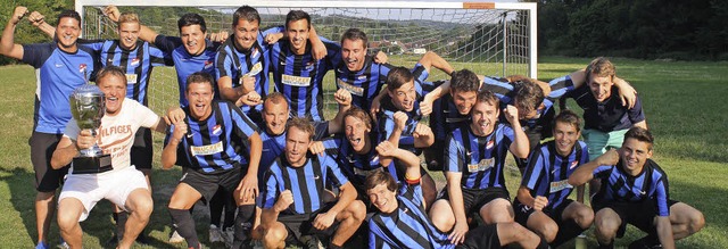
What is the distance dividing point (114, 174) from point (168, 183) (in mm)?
2440

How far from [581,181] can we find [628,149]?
331 millimetres

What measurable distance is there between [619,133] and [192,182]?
3.02 meters

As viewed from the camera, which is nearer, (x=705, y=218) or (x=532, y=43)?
(x=705, y=218)

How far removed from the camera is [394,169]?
4.52 m

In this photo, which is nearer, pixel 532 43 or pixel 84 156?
pixel 84 156

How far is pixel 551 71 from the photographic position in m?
27.2

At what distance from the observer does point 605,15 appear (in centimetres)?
4538

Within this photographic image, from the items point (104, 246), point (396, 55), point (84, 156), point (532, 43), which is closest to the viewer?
point (84, 156)

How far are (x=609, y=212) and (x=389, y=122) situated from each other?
1.49 meters

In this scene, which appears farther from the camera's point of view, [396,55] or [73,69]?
[396,55]

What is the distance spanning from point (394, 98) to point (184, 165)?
150 centimetres

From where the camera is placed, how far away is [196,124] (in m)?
4.51

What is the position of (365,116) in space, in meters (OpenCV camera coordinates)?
(0.01, -0.05, 4.40)

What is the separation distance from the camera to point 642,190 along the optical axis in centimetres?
423

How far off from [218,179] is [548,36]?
50.3 metres

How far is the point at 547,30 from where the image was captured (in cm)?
5309

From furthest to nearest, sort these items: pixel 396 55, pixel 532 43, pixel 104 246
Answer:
pixel 396 55, pixel 532 43, pixel 104 246

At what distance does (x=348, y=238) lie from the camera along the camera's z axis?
14.1 feet

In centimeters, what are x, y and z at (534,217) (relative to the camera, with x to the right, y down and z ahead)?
(105, 58, 426)

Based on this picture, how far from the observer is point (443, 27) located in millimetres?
7668

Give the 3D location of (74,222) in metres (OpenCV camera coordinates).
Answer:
(-1.69, 0.57, 4.02)

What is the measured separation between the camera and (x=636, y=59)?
38250 mm
